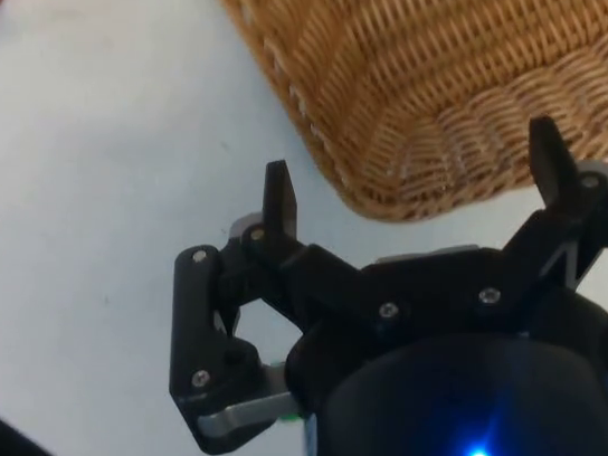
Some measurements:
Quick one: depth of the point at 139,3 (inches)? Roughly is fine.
14 inches
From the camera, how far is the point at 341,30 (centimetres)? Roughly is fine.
33 centimetres
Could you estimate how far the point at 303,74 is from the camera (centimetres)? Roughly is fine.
31 centimetres
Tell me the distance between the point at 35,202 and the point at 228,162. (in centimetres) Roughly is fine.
13 centimetres
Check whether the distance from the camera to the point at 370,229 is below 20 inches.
Yes
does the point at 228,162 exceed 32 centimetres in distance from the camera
Yes
